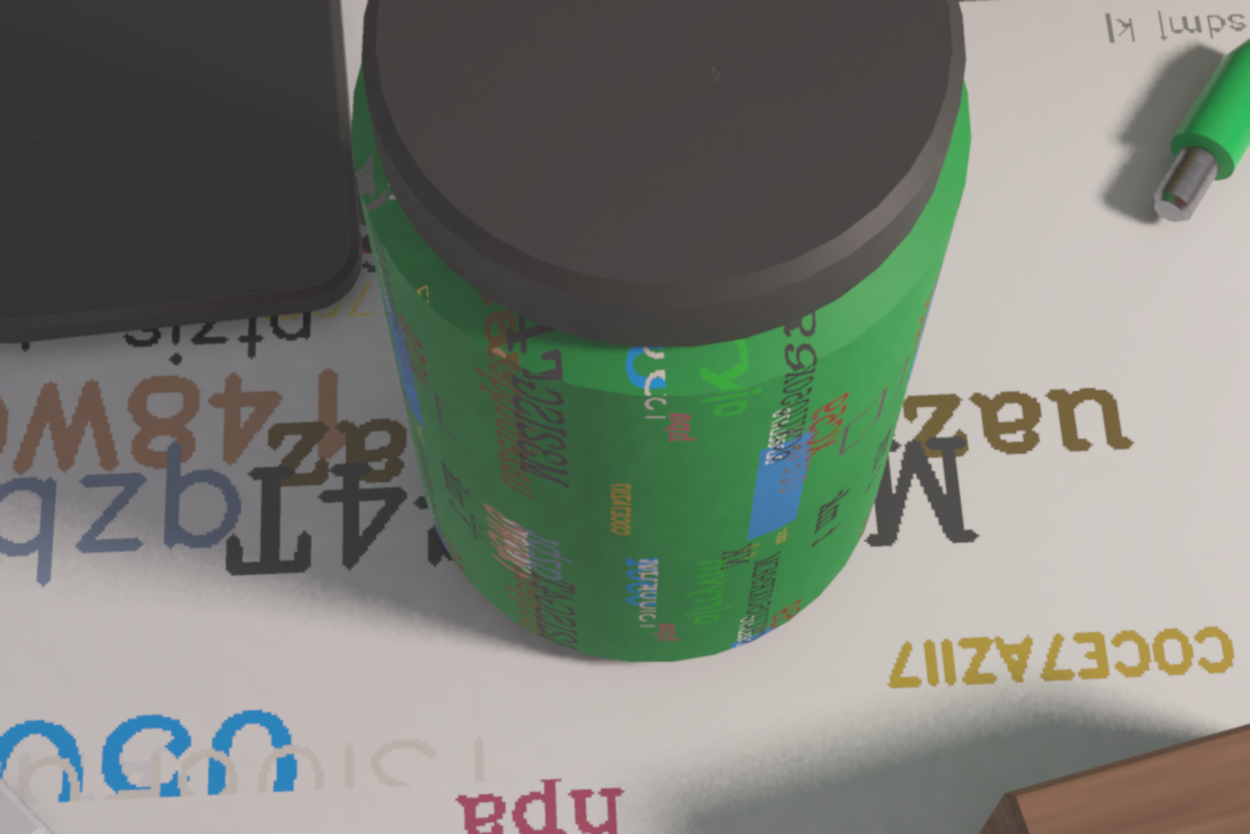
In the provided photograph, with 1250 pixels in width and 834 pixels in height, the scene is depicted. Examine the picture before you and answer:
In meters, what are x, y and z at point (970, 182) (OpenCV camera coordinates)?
(0.066, -0.045, 0.417)

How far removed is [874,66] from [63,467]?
0.616 feet

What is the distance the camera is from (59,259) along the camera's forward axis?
0.40 m

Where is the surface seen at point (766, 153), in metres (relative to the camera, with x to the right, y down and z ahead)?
(0.017, -0.032, 0.264)

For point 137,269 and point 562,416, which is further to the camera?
point 137,269

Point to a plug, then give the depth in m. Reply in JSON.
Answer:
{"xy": [1208, 139], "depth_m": 0.407}

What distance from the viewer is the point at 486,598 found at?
376mm

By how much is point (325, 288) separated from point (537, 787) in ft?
0.33

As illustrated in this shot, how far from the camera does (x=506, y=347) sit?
10.81 inches

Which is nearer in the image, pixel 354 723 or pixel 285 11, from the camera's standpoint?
pixel 354 723

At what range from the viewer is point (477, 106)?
26.7cm

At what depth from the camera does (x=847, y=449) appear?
1.033ft

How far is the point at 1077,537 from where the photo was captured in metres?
0.39

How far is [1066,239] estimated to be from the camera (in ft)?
1.35

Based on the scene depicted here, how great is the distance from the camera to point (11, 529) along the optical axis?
1.273 ft

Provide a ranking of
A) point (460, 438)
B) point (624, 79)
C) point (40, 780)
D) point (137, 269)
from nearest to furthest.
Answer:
point (624, 79) < point (460, 438) < point (40, 780) < point (137, 269)

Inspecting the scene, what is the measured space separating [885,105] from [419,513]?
0.494 ft
